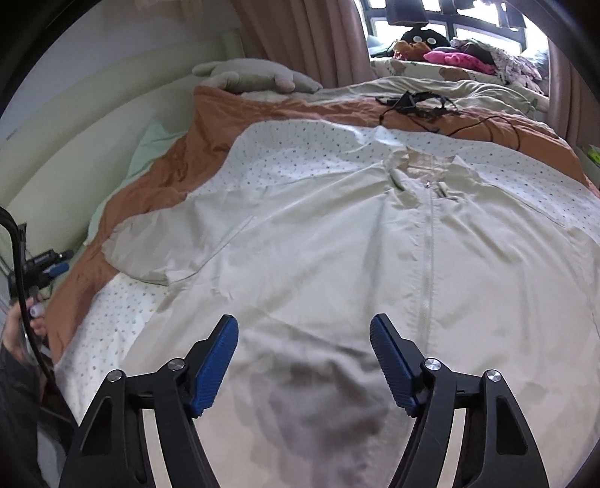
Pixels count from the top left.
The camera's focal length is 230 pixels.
Question: Could you check if the plush toy at pixel (255, 75) is closer to the camera than 50 cm? Answer yes or no.
Answer: no

Question: What is the distance between the camera and pixel (254, 100) in centimeters?
Answer: 71.8 cm

Question: If you stretched a string from the large beige zip jacket at pixel (375, 244) straight to the plush toy at pixel (255, 75), how long would it be in centimeters?
Answer: 89.0 cm

Question: How far away from the viewer does the large beige zip jacket at pixel (375, 244) sit in centimeters?
Answer: 30.8 cm

Question: Range to pixel (376, 405) in centimeters?
Answer: 17.2 cm

Question: what is distance of pixel (206, 187) to the camera
(in centimeters)
Answer: 57.9 cm

Question: Identify the one closer to the camera: pixel (289, 351) or pixel (333, 288).
Answer: pixel (289, 351)

Question: Say the depth of pixel (288, 450). (in centimeters)
Answer: 15.5 cm

